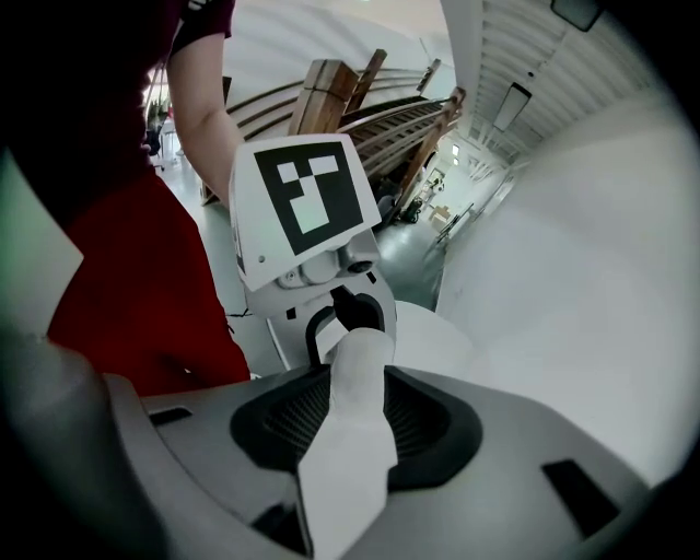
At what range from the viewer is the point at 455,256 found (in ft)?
7.271

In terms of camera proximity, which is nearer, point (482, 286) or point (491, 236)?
point (482, 286)

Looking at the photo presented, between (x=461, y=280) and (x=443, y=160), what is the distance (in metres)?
3.138

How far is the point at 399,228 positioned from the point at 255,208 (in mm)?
3095

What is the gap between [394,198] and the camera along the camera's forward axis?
1.918 meters

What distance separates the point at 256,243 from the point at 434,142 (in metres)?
2.684

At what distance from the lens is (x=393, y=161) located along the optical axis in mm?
1655

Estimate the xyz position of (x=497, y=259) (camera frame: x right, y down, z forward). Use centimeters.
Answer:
(117.0, -16.9, 107.9)

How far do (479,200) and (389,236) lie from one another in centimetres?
209.9

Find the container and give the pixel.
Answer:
(356,416)

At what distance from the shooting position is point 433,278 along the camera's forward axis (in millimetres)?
2254

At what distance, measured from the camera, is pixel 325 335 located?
0.261 metres

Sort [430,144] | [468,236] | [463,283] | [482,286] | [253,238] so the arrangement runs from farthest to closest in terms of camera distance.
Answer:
[468,236], [430,144], [463,283], [482,286], [253,238]

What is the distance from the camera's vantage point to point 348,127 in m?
0.733

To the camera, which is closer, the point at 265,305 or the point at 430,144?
the point at 265,305

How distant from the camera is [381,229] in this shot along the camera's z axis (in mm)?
2545

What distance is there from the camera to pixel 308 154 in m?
0.082

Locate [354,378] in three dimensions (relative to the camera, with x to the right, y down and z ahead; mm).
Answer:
(2, 75, 115)
